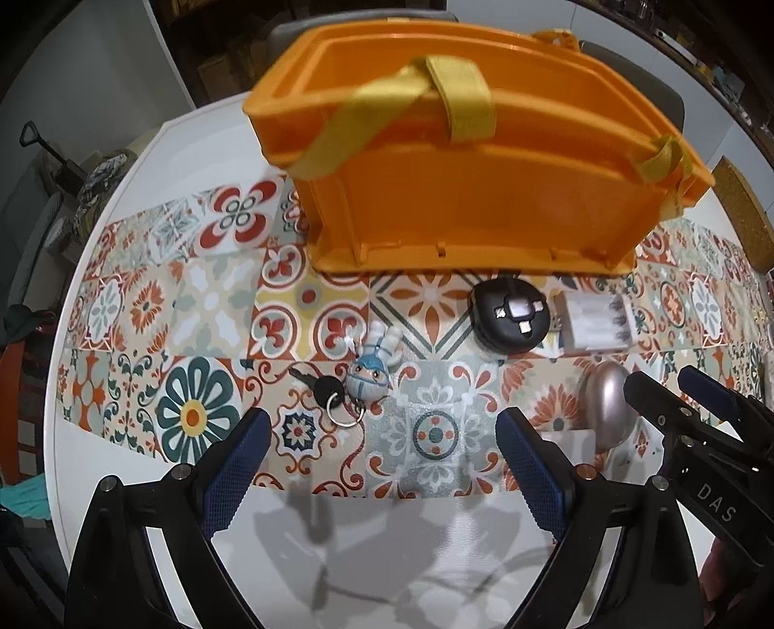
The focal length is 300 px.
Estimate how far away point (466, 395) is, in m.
0.191
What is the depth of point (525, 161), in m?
0.116
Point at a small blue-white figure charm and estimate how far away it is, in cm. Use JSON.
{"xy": [366, 383], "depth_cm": 17.1}
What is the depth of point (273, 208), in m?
0.257
